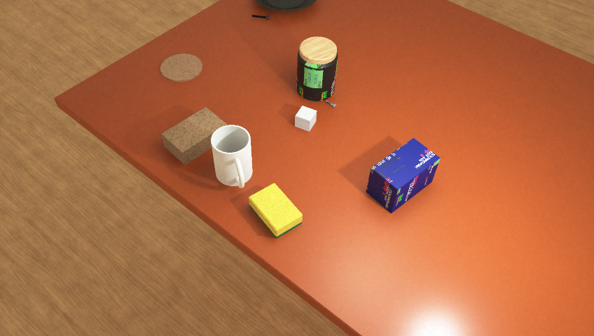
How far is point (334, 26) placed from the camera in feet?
4.471

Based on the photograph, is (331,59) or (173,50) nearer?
(331,59)

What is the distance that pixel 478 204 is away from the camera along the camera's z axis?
1014 millimetres

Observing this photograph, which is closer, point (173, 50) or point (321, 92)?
point (321, 92)

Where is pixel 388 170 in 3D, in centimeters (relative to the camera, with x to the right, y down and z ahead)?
(16.6, 0.4, 96.5)

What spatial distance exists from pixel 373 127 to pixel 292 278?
399mm

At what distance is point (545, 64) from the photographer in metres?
1.286

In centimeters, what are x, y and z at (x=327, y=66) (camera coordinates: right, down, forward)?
(6.3, -21.0, 110.6)

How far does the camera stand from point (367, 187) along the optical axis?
1.012m

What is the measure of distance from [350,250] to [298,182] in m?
0.178

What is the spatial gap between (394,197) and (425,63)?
46.1 centimetres

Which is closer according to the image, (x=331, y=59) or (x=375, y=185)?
(x=375, y=185)

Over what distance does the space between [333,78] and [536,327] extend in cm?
61.8

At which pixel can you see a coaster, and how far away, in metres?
(181, 67), 1.238 metres

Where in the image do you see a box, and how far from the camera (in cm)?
[402,175], 95.8 cm

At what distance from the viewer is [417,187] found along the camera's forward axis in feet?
3.294

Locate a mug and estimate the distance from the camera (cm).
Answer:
(235, 160), 96.1 cm

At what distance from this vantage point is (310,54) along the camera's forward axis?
1100 mm

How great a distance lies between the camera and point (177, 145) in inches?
40.81

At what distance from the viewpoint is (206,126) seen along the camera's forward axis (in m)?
1.072
